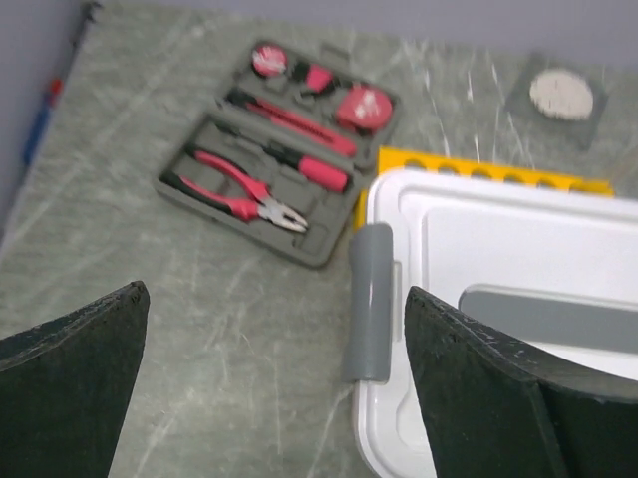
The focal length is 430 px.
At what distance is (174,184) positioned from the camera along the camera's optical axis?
438 millimetres

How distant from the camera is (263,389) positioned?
0.391 meters

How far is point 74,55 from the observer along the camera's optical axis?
0.532 metres

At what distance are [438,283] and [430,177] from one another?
81mm

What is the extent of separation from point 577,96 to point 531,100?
5.9 centimetres

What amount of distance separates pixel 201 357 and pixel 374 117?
1.068 feet

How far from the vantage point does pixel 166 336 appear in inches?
15.65

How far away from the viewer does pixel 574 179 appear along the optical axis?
425mm

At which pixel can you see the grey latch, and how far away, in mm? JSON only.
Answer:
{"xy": [368, 299], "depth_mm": 281}

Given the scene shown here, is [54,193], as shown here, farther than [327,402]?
Yes

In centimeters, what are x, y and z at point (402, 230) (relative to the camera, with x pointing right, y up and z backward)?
(5.7, 0.6, -30.1)

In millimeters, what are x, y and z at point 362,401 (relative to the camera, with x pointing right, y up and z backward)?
(26, -97, -257)

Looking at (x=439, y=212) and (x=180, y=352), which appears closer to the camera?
(x=439, y=212)

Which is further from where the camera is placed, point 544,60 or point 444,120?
point 544,60

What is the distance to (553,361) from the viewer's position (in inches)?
3.41

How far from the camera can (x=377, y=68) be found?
1.888 ft

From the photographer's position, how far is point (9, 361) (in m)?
0.076

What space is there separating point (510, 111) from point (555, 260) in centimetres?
33.5
